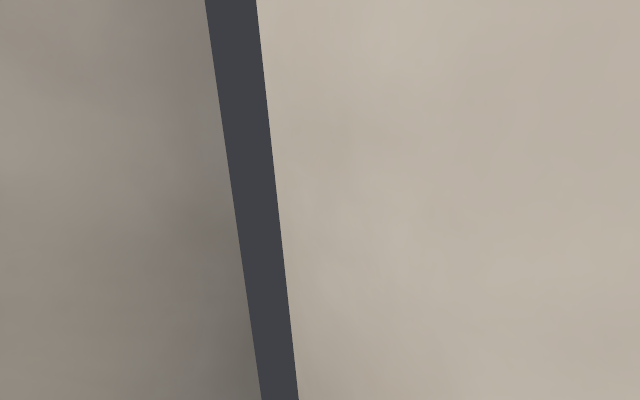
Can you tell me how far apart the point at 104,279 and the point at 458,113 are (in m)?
0.769

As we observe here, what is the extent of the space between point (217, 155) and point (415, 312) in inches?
25.43

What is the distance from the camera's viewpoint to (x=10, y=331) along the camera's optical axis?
0.711 m

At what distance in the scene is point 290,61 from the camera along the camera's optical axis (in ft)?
0.895

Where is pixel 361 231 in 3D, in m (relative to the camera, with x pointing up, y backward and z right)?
(-0.017, -0.227, 0.023)

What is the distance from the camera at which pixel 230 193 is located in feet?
2.654

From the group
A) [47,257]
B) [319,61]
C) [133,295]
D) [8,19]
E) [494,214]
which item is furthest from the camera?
[133,295]

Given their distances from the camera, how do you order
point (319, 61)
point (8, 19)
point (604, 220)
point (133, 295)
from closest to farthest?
1. point (604, 220)
2. point (319, 61)
3. point (8, 19)
4. point (133, 295)

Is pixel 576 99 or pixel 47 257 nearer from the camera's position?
pixel 576 99

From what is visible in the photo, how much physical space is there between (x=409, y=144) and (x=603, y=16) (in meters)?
0.084

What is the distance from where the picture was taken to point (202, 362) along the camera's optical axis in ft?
2.888

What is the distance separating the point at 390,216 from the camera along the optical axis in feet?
0.645

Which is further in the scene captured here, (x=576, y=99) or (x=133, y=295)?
(x=133, y=295)

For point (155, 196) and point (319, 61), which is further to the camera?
point (155, 196)

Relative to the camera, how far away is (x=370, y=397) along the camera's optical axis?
0.852 ft

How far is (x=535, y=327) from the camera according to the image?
131 mm

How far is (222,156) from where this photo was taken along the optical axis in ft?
2.570

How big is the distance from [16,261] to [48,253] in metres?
0.046

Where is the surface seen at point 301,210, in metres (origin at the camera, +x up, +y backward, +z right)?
(-0.008, -0.310, -0.014)

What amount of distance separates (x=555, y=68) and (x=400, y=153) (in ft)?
0.253

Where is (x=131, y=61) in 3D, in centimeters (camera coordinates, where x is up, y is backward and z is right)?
(22.6, -68.1, -30.7)

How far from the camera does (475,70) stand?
13.3 cm

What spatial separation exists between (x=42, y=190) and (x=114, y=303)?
23.8 centimetres
